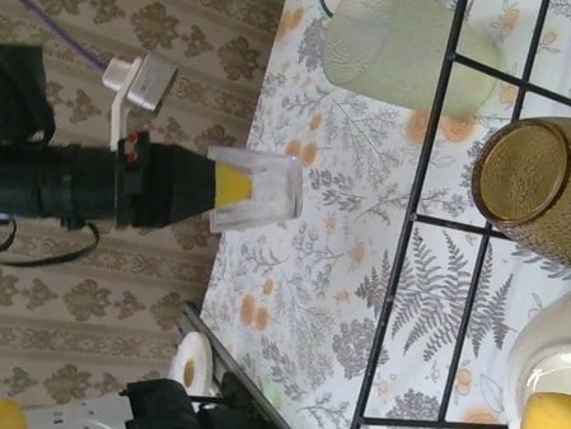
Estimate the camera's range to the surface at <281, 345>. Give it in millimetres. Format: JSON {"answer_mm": 547}
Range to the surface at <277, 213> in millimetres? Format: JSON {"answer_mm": 412}
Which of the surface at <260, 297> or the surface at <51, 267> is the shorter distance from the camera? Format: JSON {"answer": "surface at <260, 297>"}
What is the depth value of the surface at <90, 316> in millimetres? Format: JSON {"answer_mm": 761}
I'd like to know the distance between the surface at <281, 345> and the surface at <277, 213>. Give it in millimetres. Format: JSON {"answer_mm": 199}
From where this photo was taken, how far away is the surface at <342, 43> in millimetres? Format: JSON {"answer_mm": 345}
